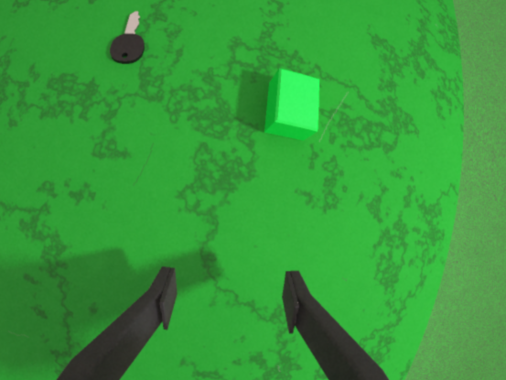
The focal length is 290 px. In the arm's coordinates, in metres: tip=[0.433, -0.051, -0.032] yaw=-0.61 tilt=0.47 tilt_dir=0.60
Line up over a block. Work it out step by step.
Block: pixel (292, 105)
Spot straight below the gripper: (220, 272)
Gap right in the picture ≈ 0.034 m
Gap up in the picture ≈ 0.092 m
Picture right, in the arm's axes = (cos(yaw), sin(yaw)) = (cos(-0.61), sin(-0.61)) = (0.820, -0.573)
Picture up, in the arm's axes = (-sin(yaw), cos(yaw)) = (0.573, 0.820)
Move = gap right · picture right + gap up · picture up = 0.034 · (0.820, -0.573) + 0.092 · (0.573, 0.820) = (0.081, 0.056) m
Target = tip + move = (0.433, -0.051) + (0.081, 0.056) = (0.514, 0.005) m
Length of the move = √(0.081² + 0.056²) = 0.098 m
Lined up before the move (within 0.02 m)? 0.098 ≥ 0.02, so no
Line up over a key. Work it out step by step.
Key: pixel (128, 43)
Spot straight below the gripper: (220, 272)
Gap right in the picture ≈ -0.062 m
Gap up in the picture ≈ 0.136 m
Picture right, in the arm's axes = (cos(yaw), sin(yaw)) = (cos(-0.61), sin(-0.61)) = (0.820, -0.573)
Picture up, in the arm's axes = (-sin(yaw), cos(yaw)) = (0.573, 0.820)
Move = gap right · picture right + gap up · picture up = -0.062 · (0.820, -0.573) + 0.136 · (0.573, 0.820) = (0.027, 0.147) m
Target = tip + move = (0.433, -0.051) + (0.027, 0.147) = (0.460, 0.096) m
Length of the move = √(0.027² + 0.147²) = 0.149 m
Lined up before the move (within 0.02 m)? 0.149 ≥ 0.02, so no
